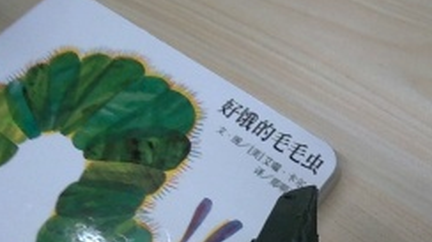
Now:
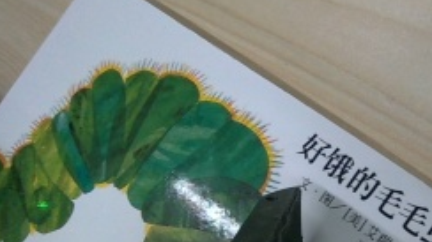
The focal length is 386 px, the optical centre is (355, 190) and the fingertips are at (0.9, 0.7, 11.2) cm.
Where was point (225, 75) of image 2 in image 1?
[167, 59]
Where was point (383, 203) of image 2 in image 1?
[276, 142]
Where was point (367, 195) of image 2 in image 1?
[266, 137]
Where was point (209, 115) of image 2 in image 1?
[151, 85]
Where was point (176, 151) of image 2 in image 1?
[120, 108]
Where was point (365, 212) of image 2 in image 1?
[263, 148]
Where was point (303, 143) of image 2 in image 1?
[223, 105]
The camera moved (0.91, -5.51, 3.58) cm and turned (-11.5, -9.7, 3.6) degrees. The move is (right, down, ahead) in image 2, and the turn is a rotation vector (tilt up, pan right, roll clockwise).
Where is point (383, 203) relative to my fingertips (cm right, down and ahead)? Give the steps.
Match in image 1: (276, 142)
Lens distortion: small
Corrected for the turn = (276, 142) rotated by (11.5, 9.7, -3.6) degrees = (335, 65)
Shift in y = 65 - 203 = -138 px
Pixels from centre = 65 - 190 = -125 px
Depth = (focal length * move down - pixels from centre * move ahead) / shift = (386 * (-5.51) - (-125) * 3.58) / (-138) = (-2126.86 - (-447.5)) / (-138) = -1679.36 / (-138) = 12.2 cm
Right of the camera = (x - centre x) * depth / focal length = (383 - 355) * 12.2 / 386 = 0.9 cm
Down from the camera = (y - centre y) * depth / focal length = (203 - 190) * 12.2 / 386 = 0.4 cm
From the fingertips = (right, down, depth) - fingertips = (0.9, 0.4, 12.2) - (0.9, 0.7, 11.2) = (0.0, -0.3, 1.0) cm
Between the fingers? maybe
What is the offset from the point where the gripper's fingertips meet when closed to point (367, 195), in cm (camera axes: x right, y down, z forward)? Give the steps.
Match in image 1: (266, 137)
Lens distortion: small
Corrected for the turn = (266, 137) rotated by (11.5, 9.7, -3.6) degrees = (325, 61)
Shift in y = 61 - 195 = -134 px
Pixels from centre = 61 - 190 = -129 px
Depth = (focal length * move down - pixels from centre * move ahead) / shift = (386 * (-5.51) - (-129) * 3.58) / (-134) = (-2126.86 - (-461.82)) / (-134) = -1665.04 / (-134) = 12.4 cm
Right of the camera = (x - centre x) * depth / focal length = (367 - 355) * 12.4 / 386 = 0.4 cm
Down from the camera = (y - centre y) * depth / focal length = (195 - 190) * 12.4 / 386 = 0.2 cm
From the fingertips = (right, down, depth) - fingertips = (0.4, 0.2, 12.4) - (0.9, 0.7, 11.2) = (-0.5, -0.5, 1.2) cm
Between the fingers? maybe
